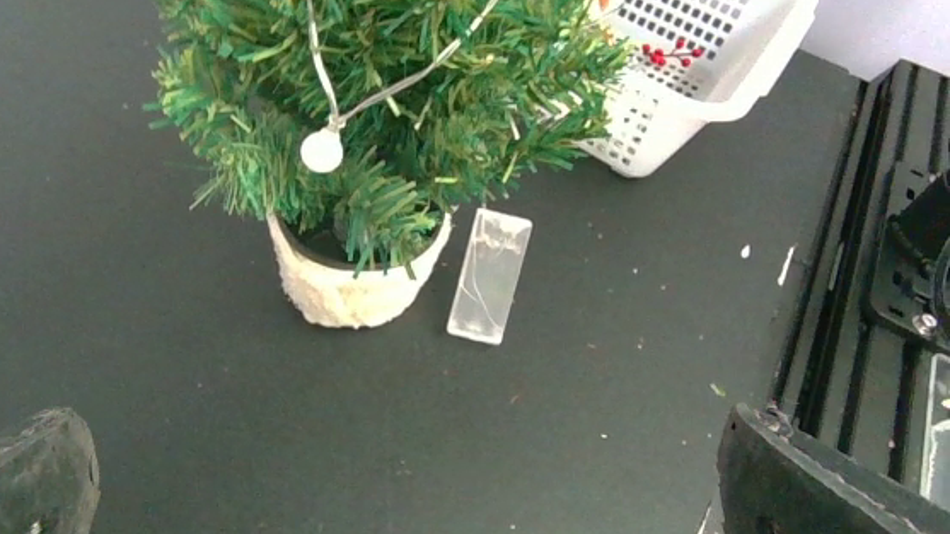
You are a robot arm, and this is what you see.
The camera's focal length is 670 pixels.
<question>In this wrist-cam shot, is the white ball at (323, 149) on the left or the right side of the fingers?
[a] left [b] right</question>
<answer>a</answer>
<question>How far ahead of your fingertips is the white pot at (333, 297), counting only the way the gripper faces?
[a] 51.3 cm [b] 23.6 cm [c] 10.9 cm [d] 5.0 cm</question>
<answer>b</answer>
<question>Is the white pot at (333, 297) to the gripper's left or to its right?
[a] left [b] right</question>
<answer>a</answer>
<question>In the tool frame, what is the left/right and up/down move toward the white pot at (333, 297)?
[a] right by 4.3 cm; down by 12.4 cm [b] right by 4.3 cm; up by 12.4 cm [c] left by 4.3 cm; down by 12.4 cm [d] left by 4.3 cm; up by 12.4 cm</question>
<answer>c</answer>
